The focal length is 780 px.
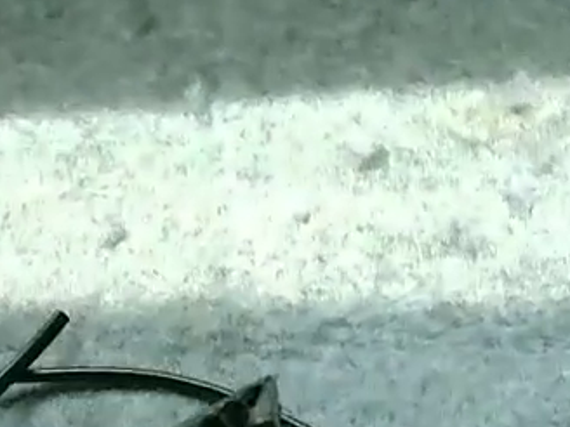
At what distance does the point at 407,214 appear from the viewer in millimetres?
239

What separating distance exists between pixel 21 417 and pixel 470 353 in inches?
5.04

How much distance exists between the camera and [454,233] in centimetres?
23.4

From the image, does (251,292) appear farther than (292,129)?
No

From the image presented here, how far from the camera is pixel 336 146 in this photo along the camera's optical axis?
0.256 meters

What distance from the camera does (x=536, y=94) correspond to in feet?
0.838

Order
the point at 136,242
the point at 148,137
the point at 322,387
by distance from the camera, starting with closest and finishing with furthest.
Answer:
the point at 322,387, the point at 136,242, the point at 148,137

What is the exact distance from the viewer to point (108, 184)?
26.1 centimetres

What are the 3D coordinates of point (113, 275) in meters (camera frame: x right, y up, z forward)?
(-0.053, -0.019, 0.244)

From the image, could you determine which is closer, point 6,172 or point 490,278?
point 490,278

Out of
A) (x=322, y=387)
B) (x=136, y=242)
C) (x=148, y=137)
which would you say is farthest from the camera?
(x=148, y=137)

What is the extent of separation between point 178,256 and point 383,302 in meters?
0.065

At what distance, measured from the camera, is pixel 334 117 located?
0.262 metres

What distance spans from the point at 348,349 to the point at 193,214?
68mm

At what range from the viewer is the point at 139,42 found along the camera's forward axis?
292mm

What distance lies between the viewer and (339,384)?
214mm

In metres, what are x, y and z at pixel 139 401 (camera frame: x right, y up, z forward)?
(-0.041, -0.053, 0.220)

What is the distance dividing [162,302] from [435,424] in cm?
8.8

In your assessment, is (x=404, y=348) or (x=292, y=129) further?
(x=292, y=129)

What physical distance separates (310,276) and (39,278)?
0.085 m

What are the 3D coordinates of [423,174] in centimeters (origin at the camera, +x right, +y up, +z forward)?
(4.3, 1.2, 24.6)

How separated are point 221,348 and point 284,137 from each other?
75 mm

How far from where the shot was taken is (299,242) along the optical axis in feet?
0.786
